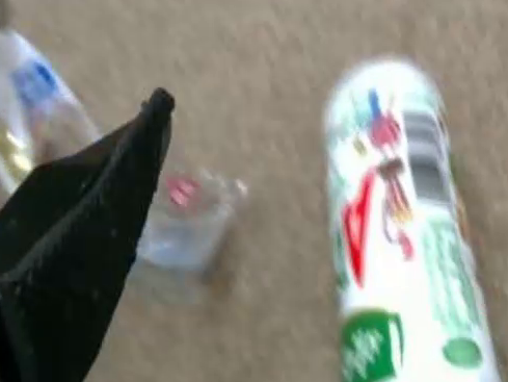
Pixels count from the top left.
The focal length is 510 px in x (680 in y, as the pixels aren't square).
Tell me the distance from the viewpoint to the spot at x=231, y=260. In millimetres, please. 212
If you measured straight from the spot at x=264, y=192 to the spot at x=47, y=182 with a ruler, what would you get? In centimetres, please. 13.2
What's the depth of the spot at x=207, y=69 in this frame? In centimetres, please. 25.0
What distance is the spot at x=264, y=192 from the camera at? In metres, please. 0.222
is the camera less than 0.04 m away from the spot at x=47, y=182 No
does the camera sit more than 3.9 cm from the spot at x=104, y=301 Yes
